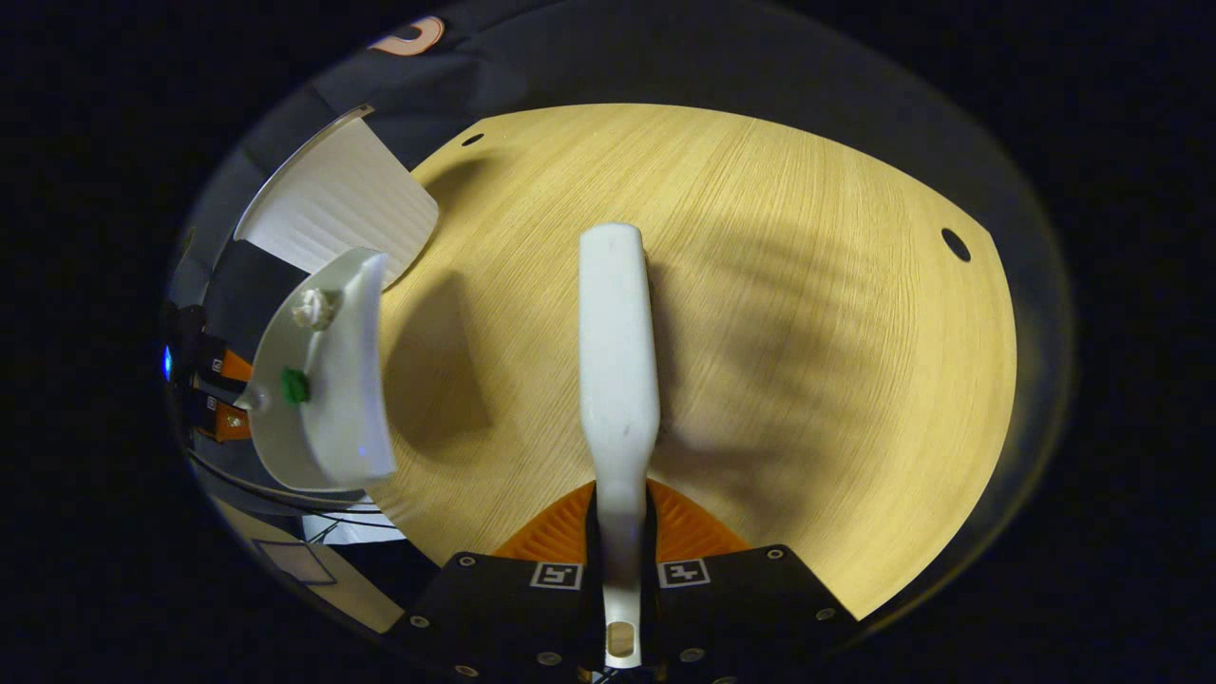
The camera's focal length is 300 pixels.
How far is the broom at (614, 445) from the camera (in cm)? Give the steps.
Physical size ≈ 2.5 cm
Endpoints: (586, 446), (655, 444)
Size in the image = √((655 - 586)² + (446 - 444)²) = 69 px
Depth = focal length · physical size / size in the image = 300 · 2.5 / 69 = 10.9 cm
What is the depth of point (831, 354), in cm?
15.8
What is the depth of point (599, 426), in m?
0.11
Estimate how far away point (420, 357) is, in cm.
23.0
